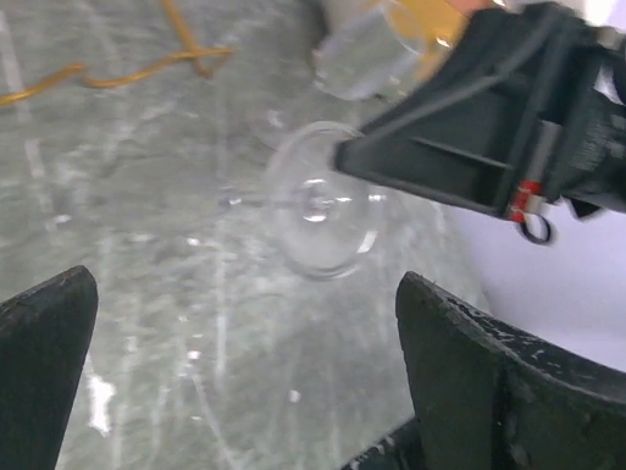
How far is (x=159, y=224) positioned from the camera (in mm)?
420

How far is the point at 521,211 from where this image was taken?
253 mm

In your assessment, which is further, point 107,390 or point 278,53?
point 278,53

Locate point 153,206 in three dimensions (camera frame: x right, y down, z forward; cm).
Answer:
(-13.1, -2.3, 42.1)

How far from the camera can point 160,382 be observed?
0.374 m

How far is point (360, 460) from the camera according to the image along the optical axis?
48.9 centimetres

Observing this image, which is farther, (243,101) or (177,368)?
(243,101)

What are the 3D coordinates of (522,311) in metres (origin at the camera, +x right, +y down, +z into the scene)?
(0.311, 0.114, 0.820)

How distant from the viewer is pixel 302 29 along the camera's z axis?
0.689 m

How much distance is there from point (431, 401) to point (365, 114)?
25.38 inches

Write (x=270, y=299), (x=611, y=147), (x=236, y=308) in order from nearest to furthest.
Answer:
1. (x=611, y=147)
2. (x=236, y=308)
3. (x=270, y=299)

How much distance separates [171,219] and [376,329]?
0.261 metres

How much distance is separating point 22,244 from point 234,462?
0.722ft

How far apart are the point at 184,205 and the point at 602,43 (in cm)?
32.0

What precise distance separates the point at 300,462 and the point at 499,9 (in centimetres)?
36.1

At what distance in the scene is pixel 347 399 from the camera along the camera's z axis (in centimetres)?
50.6

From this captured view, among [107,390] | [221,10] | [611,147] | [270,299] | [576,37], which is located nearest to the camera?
[576,37]

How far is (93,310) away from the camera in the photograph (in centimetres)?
14.1

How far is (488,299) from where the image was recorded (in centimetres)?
84.8

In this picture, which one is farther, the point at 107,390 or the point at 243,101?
the point at 243,101

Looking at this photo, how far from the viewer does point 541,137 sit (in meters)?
0.248

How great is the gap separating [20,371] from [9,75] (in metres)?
0.348

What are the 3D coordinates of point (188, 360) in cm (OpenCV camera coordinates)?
(-9.5, 9.5, 39.7)
